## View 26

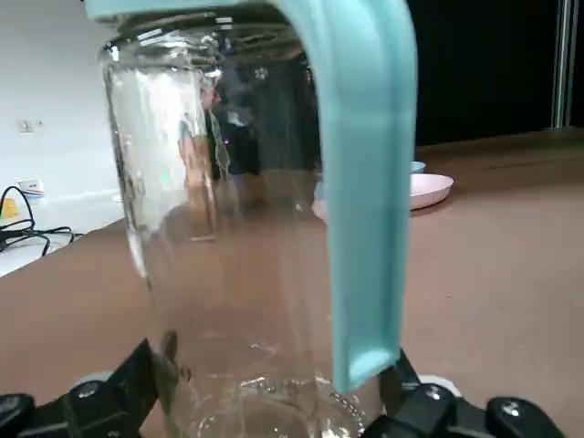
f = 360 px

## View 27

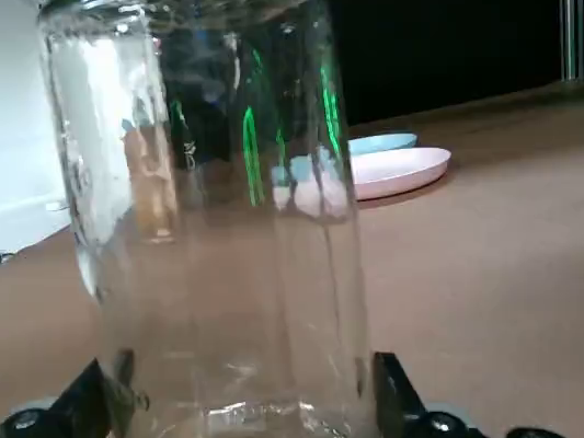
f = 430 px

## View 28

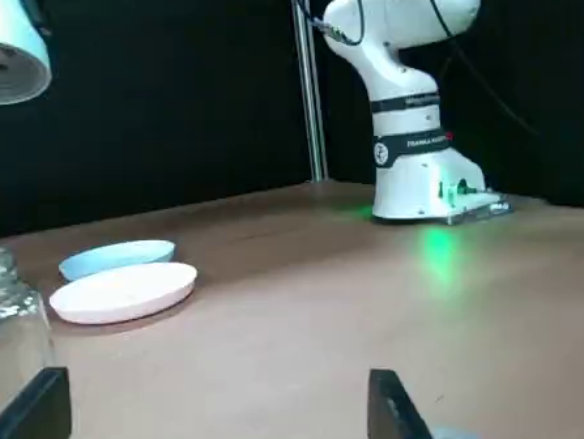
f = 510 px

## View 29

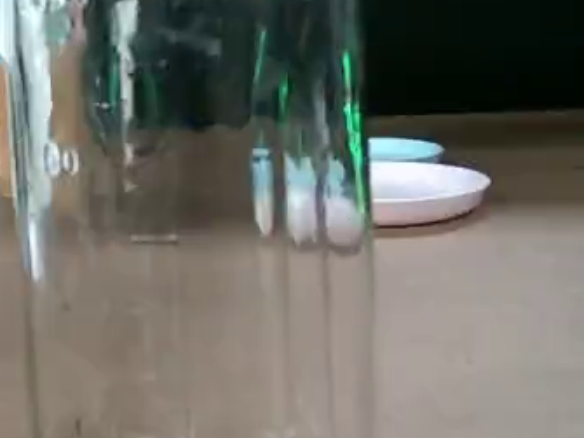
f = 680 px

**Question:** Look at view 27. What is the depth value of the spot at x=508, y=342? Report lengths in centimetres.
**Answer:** 19.4 cm.

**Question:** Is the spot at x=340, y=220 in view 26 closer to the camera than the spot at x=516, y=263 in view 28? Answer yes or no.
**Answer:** Yes.

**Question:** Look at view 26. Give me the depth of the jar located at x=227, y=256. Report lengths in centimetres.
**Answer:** 10.8 cm.

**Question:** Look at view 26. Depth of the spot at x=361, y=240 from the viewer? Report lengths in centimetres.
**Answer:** 7.9 cm.

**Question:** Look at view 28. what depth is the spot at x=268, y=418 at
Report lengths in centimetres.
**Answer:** 34.9 cm.

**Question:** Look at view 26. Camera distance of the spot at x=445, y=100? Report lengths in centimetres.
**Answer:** 114.2 cm.

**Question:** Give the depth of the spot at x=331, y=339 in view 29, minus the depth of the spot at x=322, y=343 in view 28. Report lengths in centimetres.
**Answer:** -25.2 cm.

